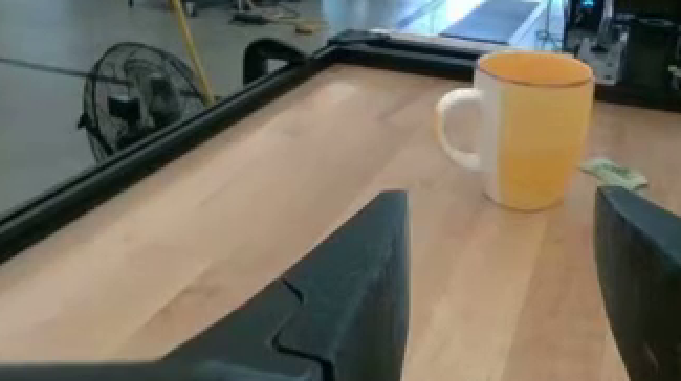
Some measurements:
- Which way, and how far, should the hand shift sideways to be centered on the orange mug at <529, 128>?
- Approximately 5cm right.
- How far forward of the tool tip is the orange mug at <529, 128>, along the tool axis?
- About 34cm.
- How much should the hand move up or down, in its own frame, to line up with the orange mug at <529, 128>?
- Move the gripper 13cm down.
